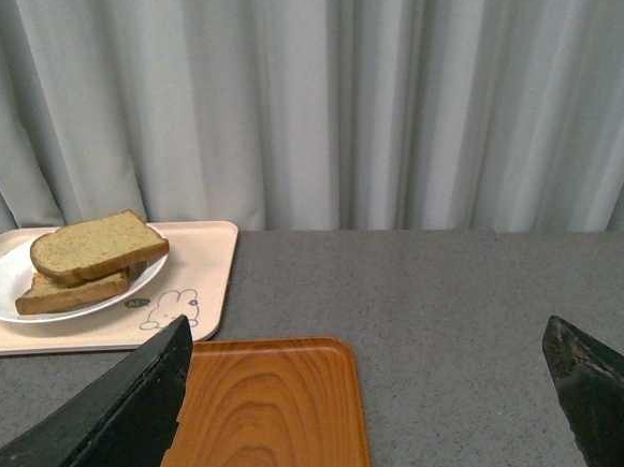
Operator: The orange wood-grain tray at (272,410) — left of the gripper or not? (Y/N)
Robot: Y.
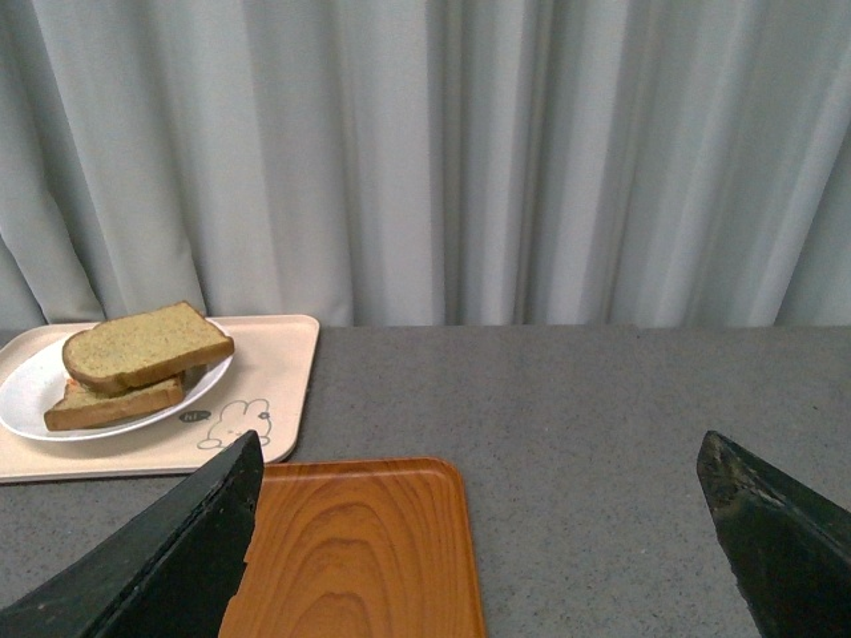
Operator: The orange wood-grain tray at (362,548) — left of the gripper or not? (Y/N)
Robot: Y.
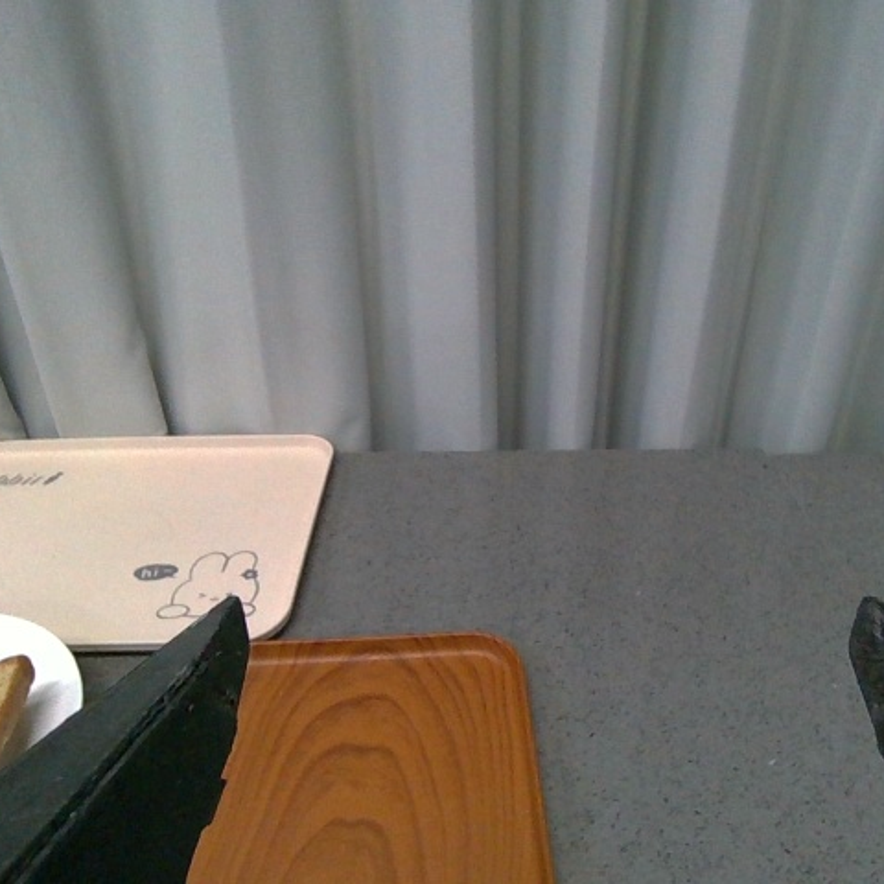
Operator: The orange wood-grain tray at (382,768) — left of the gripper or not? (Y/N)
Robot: Y.
